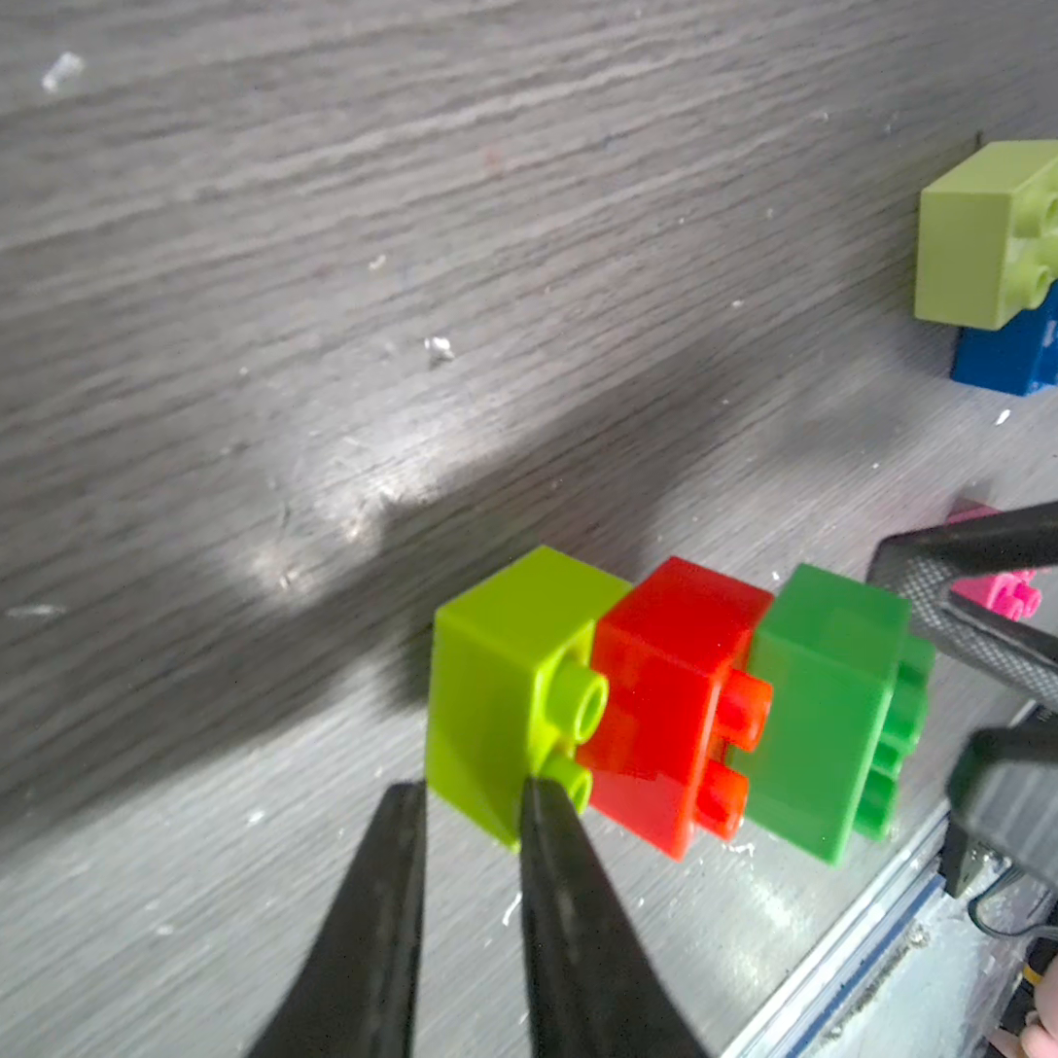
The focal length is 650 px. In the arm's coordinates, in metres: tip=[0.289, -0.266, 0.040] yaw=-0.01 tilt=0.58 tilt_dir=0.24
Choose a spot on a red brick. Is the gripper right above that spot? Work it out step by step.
Red brick: pixel (674, 689)
Going straight down, the gripper lands at: (456, 812)
Error right in the picture ≈ 0.028 m
Error up in the picture ≈ 0.017 m
Picture right, in the arm's axes = (cos(yaw), sin(yaw)) = (cos(-0.01), sin(-0.01)) = (1.000, -0.010)
Picture up, in the arm's axes = (-sin(yaw), cos(yaw)) = (0.010, 1.000)
Move = error right × picture right + error up × picture up = 0.028 × (1.000, -0.010) + 0.017 × (0.010, 1.000) = (0.028, 0.017) m
Goal = tip + move = (0.289, -0.266) + (0.028, 0.017) = (0.317, -0.249) m
Distance to move = √(0.028² + 0.017²) = 0.033 m
Lined up (within 0.02 m)? 0.033 ≥ 0.02, so no
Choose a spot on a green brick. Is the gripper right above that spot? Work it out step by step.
Green brick: pixel (825, 699)
Going straight down, the gripper lands at: (456, 812)
Error right in the picture ≈ 0.048 m
Error up in the picture ≈ 0.014 m
Picture right, in the arm's axes = (cos(yaw), sin(yaw)) = (cos(-0.01), sin(-0.01)) = (1.000, -0.010)
Picture up, in the arm's axes = (-sin(yaw), cos(yaw)) = (0.010, 1.000)
Move = error right × picture right + error up × picture up = 0.048 × (1.000, -0.010) + 0.014 × (0.010, 1.000) = (0.048, 0.014) m
Goal = tip + move = (0.289, -0.266) + (0.048, 0.014) = (0.337, -0.252) m
Distance to move = √(0.048² + 0.014²) = 0.050 m
Lined up (within 0.02 m)? 0.050 ≥ 0.02, so no
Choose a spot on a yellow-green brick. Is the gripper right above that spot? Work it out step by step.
Yellow-green brick: pixel (506, 669)
Going straight down, the gripper lands at: (456, 812)
Error right in the picture ≈ 0.006 m
Error up in the picture ≈ 0.023 m
Picture right, in the arm's axes = (cos(yaw), sin(yaw)) = (cos(-0.01), sin(-0.01)) = (1.000, -0.010)
Picture up, in the arm's axes = (-sin(yaw), cos(yaw)) = (0.010, 1.000)
Move = error right × picture right + error up × picture up = 0.006 × (1.000, -0.010) + 0.023 × (0.010, 1.000) = (0.006, 0.023) m
Goal = tip + move = (0.289, -0.266) + (0.006, 0.023) = (0.295, -0.243) m
Distance to move = √(0.006² + 0.023²) = 0.024 m
Lined up (within 0.02 m)? 0.024 ≥ 0.02, so no
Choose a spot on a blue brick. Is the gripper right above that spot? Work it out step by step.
Blue brick: pixel (1027, 346)
Going straight down, the gripper lands at: (456, 812)
Error right in the picture ≈ 0.177 m
Error up in the picture ≈ 0.046 m
Picture right, in the arm's axes = (cos(yaw), sin(yaw)) = (cos(-0.01), sin(-0.01)) = (1.000, -0.010)
Picture up, in the arm's axes = (-sin(yaw), cos(yaw)) = (0.010, 1.000)
Move = error right × picture right + error up × picture up = 0.177 × (1.000, -0.010) + 0.046 × (0.010, 1.000) = (0.177, 0.044) m
Goal = tip + move = (0.289, -0.266) + (0.177, 0.044) = (0.466, -0.222) m
Distance to move = √(0.177² + 0.044²) = 0.182 m
Lined up (within 0.02 m)? 0.182 ≥ 0.02, so no
